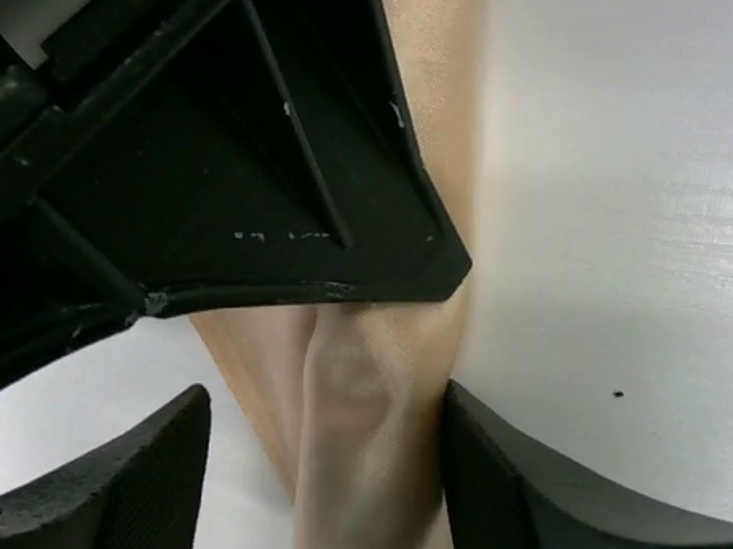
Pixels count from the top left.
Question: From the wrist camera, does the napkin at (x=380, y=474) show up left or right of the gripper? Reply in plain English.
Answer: Relative to the gripper, the napkin at (x=380, y=474) is on the right.

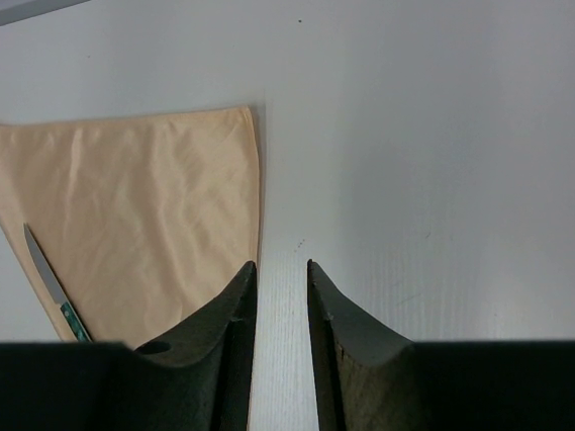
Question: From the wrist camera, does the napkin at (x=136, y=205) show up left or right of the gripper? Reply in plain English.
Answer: Relative to the gripper, the napkin at (x=136, y=205) is on the left.

